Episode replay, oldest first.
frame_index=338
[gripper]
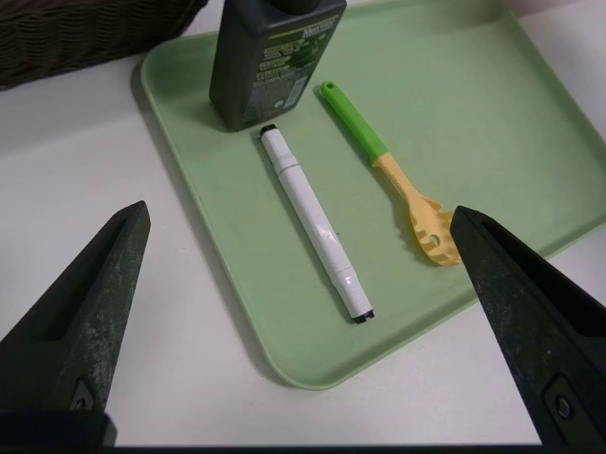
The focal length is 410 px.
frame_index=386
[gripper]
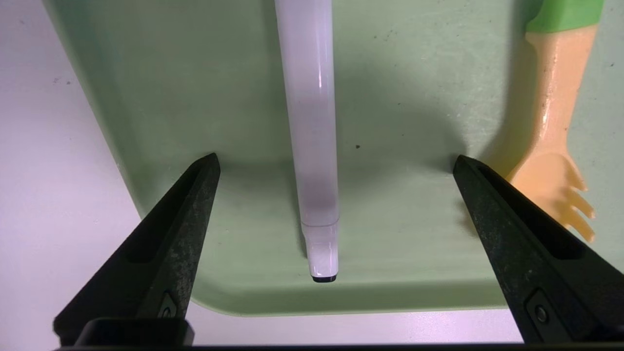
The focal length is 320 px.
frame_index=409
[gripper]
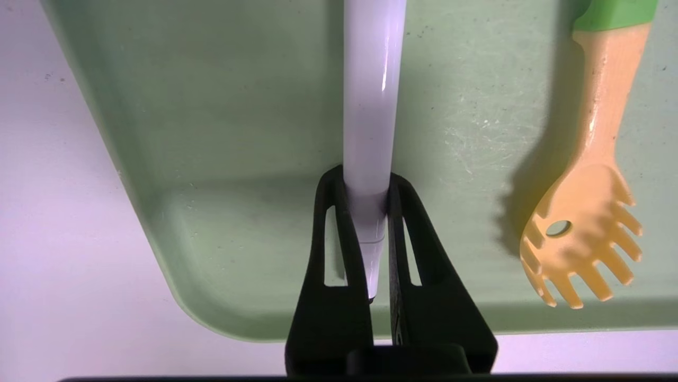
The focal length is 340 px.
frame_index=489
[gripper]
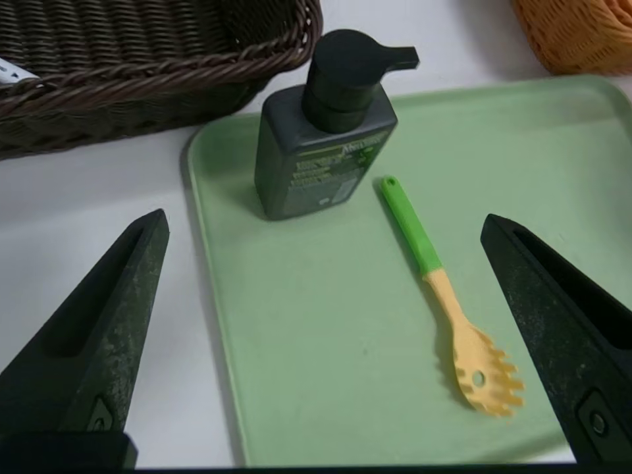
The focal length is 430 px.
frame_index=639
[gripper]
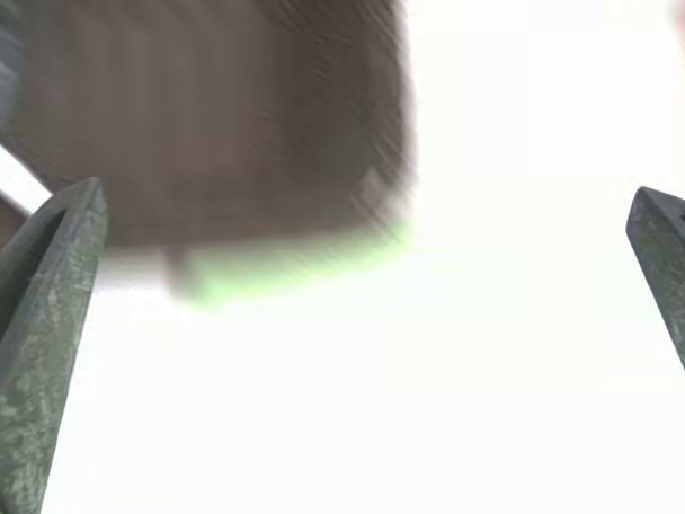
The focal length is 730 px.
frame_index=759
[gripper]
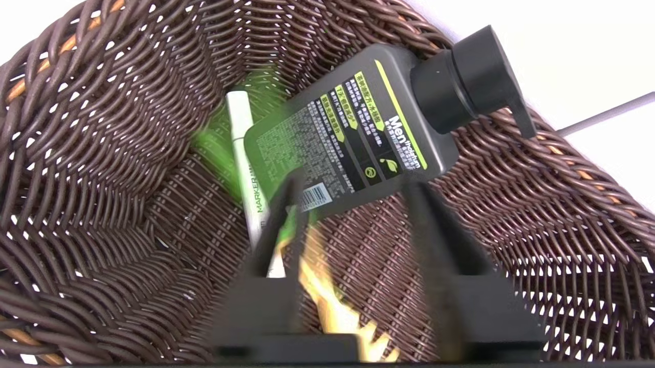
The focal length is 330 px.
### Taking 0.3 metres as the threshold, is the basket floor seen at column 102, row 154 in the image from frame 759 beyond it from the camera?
nope

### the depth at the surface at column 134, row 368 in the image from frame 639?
I'd estimate 0.339 metres.

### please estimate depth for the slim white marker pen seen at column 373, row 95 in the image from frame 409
About 0.114 metres.

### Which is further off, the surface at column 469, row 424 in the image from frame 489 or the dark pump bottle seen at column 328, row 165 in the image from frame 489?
The surface at column 469, row 424 in the image from frame 489 is farther.

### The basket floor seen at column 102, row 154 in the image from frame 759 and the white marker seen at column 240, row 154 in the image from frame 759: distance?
Just about 0.072 metres.

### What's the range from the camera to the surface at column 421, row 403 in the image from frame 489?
Roughly 0.274 metres.

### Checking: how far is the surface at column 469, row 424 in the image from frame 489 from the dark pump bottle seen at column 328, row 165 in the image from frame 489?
Roughly 0.189 metres in a straight line.

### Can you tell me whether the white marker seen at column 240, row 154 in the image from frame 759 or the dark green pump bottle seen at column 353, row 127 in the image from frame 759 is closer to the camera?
That's the dark green pump bottle.

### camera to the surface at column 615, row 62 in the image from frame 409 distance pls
Roughly 0.092 metres.

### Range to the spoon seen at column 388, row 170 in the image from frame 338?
0.317 metres, roughly.

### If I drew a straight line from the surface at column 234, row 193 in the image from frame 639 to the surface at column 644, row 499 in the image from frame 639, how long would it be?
Roughly 0.265 metres.

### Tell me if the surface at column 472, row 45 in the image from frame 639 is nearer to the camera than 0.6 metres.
yep

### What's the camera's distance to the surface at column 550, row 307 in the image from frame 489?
0.093 metres or so.

